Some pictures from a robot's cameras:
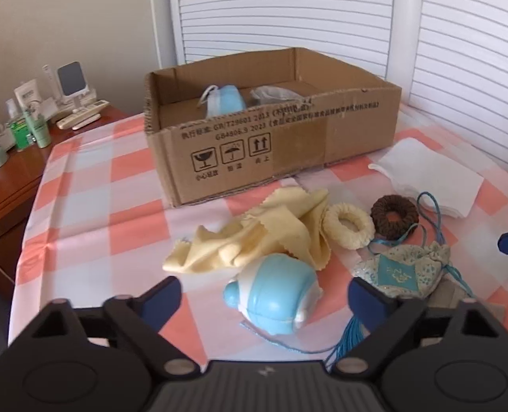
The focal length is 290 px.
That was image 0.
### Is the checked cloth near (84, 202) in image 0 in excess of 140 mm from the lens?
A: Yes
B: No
A

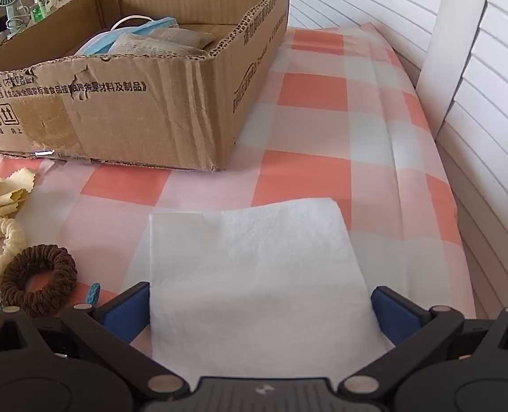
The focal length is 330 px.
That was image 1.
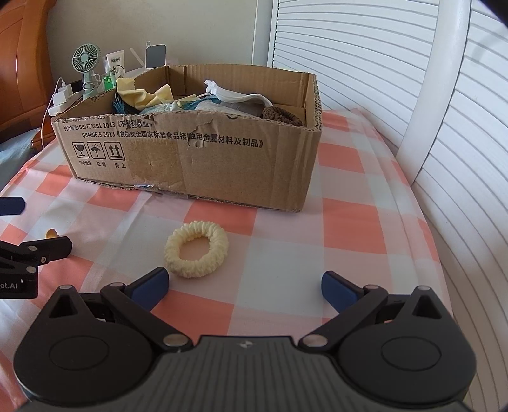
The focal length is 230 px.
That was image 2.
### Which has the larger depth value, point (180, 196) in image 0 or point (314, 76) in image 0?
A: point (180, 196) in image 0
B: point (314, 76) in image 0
B

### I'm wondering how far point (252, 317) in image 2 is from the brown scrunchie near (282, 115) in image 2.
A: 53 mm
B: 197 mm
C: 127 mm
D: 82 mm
B

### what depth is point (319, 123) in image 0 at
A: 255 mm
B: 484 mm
A

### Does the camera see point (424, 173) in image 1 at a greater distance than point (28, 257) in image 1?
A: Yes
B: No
A

